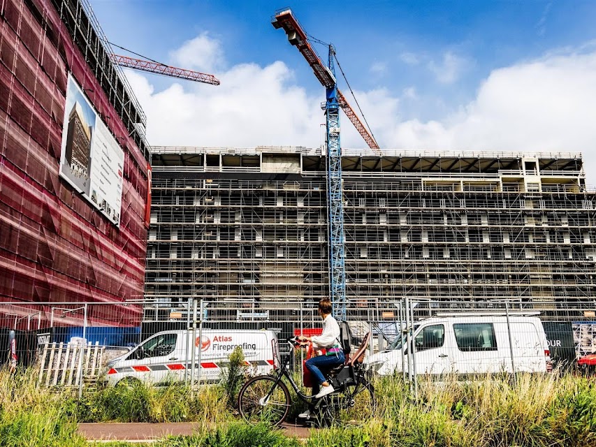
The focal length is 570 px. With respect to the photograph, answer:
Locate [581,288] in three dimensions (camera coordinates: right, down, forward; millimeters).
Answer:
(27652, 6301, 55339)

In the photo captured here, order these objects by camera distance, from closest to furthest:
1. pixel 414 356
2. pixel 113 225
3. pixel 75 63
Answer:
1. pixel 414 356
2. pixel 75 63
3. pixel 113 225

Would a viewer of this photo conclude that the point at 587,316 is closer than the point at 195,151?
Yes

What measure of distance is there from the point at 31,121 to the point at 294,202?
35.7m

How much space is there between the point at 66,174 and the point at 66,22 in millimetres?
7030

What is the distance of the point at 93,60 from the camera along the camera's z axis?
1182 inches

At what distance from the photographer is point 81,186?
2502 cm

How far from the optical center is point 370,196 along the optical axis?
183ft

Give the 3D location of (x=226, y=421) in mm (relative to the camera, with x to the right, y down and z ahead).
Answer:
(-801, 2225, 6360)

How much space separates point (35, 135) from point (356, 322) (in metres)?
14.3

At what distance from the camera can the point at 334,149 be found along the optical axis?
2229 inches

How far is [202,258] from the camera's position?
51.7 meters

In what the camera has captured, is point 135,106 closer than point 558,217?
Yes

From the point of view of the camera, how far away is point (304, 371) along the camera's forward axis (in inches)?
288

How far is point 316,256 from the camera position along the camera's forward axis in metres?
52.9

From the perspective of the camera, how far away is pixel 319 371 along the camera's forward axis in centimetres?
708

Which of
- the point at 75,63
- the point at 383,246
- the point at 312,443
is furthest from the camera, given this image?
the point at 383,246

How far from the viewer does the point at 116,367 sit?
12155mm

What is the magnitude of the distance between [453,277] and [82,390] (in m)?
48.2

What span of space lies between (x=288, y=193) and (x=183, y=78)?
22.1 m

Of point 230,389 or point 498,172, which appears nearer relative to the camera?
point 230,389

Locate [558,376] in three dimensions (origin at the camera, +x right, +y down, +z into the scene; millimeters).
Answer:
(3619, 2130, 7883)

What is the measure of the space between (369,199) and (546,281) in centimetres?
1861
